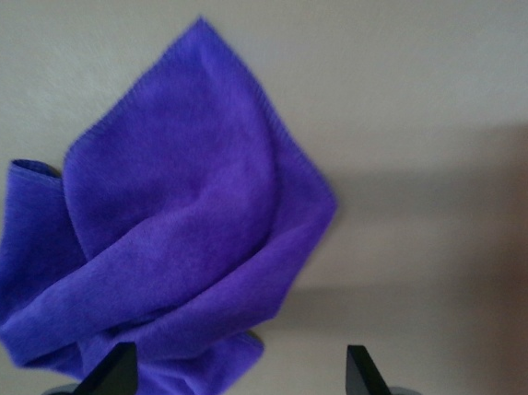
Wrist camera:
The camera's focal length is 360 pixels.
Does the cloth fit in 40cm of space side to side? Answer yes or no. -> Yes
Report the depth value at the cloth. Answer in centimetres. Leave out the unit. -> 19.9
